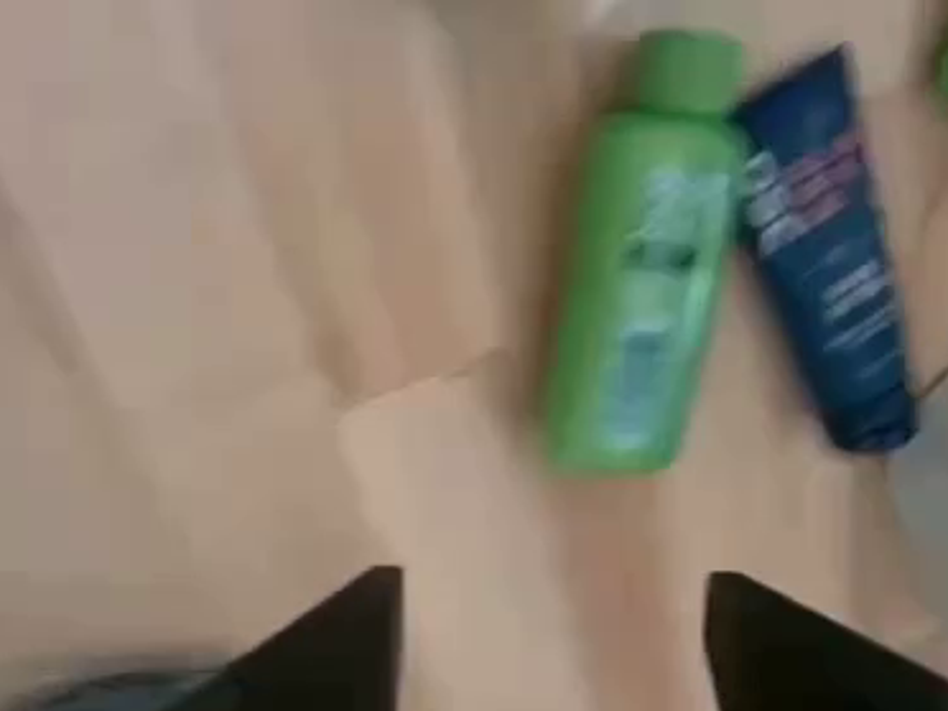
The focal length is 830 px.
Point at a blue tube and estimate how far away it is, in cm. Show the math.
Position in the image: (814, 225)
Edge pixels: (778, 81), (859, 452)
Apparent size = sqrt((859 - 778)^2 + (452 - 81)^2) = 380 px
True size: about 10.0 cm
Depth = focal length * true size / apparent size = 830 * 10.0 / 380 = 21.8 cm
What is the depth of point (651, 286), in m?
0.181
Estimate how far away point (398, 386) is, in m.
0.194
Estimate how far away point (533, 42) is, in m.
0.176
